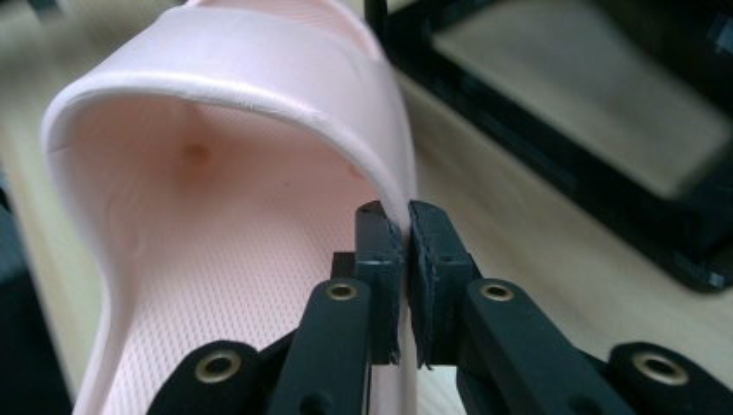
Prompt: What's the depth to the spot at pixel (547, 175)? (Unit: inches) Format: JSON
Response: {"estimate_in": 8.5}

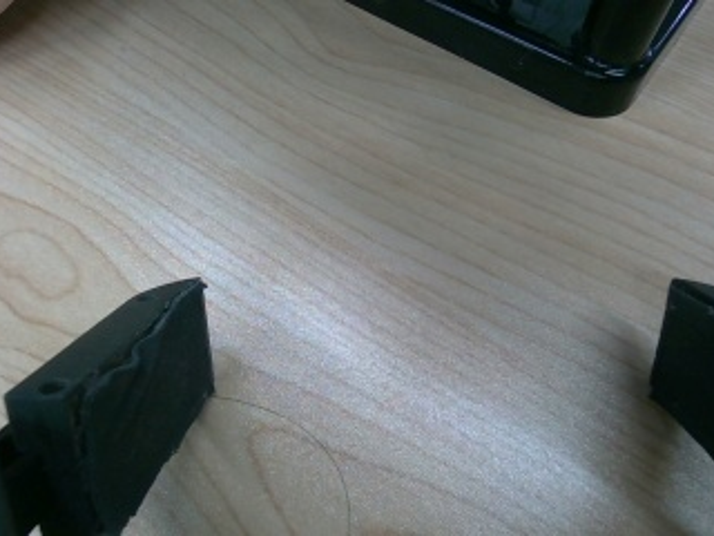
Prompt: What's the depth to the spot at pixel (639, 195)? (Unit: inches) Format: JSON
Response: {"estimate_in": 4.5}

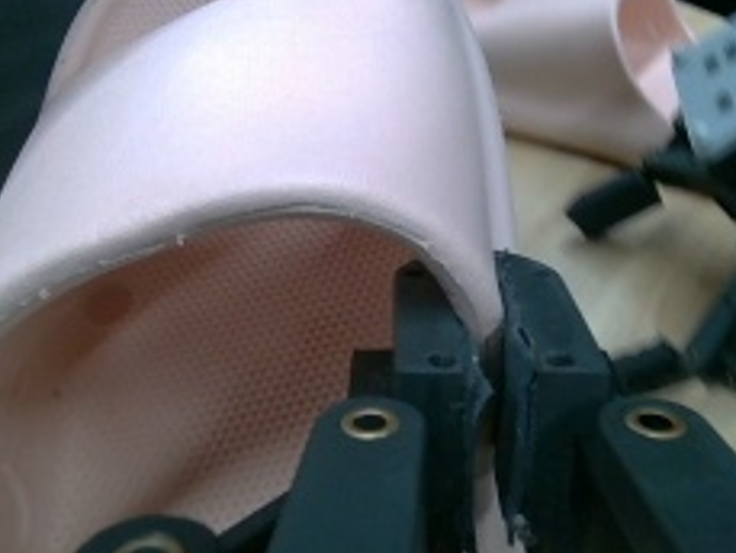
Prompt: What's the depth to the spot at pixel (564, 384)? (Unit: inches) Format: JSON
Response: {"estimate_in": 3.0}

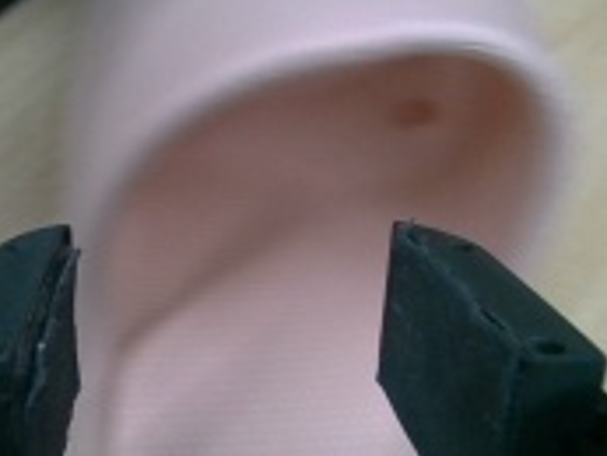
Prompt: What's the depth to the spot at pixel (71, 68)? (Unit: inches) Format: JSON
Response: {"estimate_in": 8.4}

